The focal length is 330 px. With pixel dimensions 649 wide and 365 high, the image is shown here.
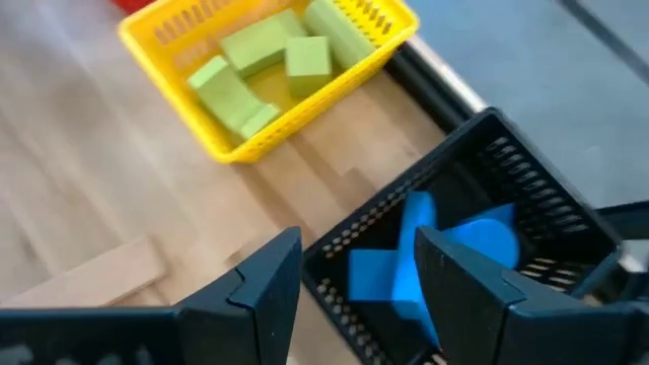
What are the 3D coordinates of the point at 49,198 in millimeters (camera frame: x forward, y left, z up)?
(227, 196, -10)

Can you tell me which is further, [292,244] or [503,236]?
[503,236]

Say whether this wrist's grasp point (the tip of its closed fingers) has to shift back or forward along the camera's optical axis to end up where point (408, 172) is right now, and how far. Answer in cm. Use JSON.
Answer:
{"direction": "forward", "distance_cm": 8.1}

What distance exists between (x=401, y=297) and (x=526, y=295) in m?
0.114

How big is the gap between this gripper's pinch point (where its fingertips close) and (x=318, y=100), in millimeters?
109

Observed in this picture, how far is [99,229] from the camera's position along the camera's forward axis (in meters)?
0.224

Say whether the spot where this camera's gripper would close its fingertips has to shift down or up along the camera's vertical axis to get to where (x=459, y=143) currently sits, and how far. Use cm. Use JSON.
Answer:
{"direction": "up", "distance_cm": 4.4}

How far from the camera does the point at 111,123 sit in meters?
0.242

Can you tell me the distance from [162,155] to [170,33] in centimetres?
8.4

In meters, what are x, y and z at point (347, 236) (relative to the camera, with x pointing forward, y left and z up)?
(0.206, -0.011, -0.033)

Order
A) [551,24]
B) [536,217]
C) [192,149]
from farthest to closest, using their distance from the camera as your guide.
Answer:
[551,24] > [192,149] > [536,217]

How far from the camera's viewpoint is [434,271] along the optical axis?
88 mm

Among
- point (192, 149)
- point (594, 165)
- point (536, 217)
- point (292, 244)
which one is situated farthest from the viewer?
point (594, 165)

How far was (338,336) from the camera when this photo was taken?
0.216 metres

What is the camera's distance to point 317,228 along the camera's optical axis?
23.2cm

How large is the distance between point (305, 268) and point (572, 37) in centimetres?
158.2

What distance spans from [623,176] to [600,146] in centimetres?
12.6

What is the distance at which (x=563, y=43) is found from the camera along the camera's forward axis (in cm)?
126.1

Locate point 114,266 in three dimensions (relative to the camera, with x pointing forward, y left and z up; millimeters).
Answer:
(208, 138, -52)

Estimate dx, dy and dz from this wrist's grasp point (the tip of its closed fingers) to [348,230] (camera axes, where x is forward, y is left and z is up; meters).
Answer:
(0.084, 0.000, -0.009)

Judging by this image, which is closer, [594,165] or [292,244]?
[292,244]

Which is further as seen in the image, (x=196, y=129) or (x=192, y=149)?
(x=192, y=149)

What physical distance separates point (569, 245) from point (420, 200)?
0.100m

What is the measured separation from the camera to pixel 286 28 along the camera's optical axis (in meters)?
0.247

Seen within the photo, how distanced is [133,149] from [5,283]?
116 mm

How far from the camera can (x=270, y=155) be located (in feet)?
0.796

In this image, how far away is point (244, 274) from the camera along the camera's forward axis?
71 mm
